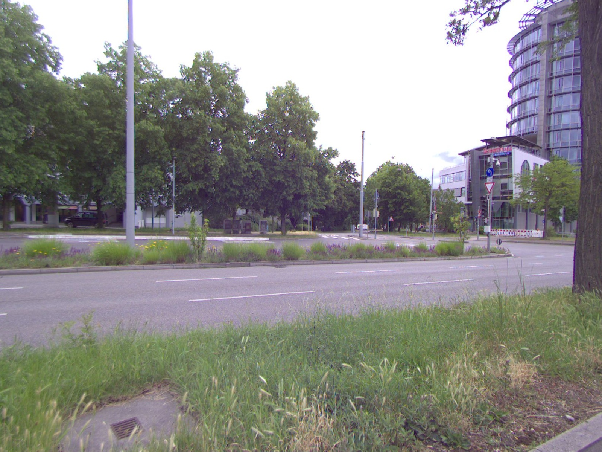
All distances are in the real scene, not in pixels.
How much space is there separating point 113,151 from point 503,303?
29560 mm

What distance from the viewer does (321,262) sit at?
15517 millimetres

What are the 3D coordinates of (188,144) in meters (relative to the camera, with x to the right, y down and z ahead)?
(-9.45, -6.55, 30.72)

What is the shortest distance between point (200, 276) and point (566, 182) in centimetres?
4921

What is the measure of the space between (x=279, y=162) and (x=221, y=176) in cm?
544

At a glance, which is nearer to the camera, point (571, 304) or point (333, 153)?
point (571, 304)

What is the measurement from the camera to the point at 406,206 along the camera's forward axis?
60671mm

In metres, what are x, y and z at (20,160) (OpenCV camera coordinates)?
(-18.65, -4.18, 23.87)

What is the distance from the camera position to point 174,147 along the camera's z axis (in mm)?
31163

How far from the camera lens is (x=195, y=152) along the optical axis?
30.5m

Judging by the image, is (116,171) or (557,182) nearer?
(116,171)

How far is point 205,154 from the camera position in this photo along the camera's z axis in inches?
1317

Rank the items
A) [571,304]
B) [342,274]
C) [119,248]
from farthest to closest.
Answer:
[119,248]
[342,274]
[571,304]

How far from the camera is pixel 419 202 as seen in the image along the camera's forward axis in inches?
2460

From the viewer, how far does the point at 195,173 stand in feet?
109

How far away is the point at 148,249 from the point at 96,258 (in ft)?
5.64

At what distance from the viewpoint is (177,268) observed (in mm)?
12057

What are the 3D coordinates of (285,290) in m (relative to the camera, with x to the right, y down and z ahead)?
(-0.35, 1.42, 8.41)

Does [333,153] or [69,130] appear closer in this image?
[69,130]

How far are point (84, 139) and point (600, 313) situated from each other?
3290 centimetres

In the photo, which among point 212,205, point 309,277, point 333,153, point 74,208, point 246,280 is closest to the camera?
point 246,280

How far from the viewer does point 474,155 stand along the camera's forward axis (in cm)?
6886

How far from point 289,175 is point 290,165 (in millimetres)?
1091
